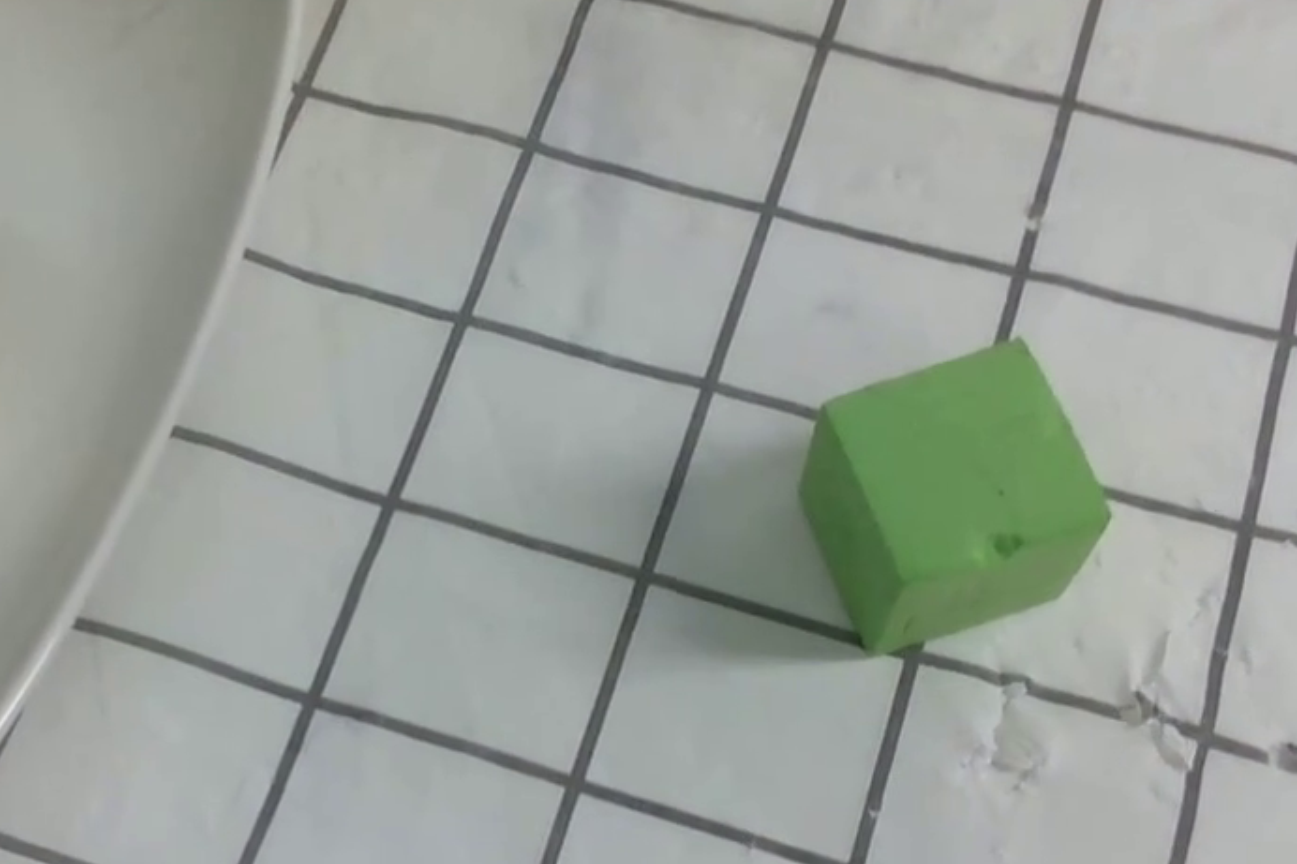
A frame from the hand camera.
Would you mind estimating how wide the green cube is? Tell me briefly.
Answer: 4.6 cm
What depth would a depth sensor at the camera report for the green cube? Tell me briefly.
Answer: Approximately 26.3 cm.
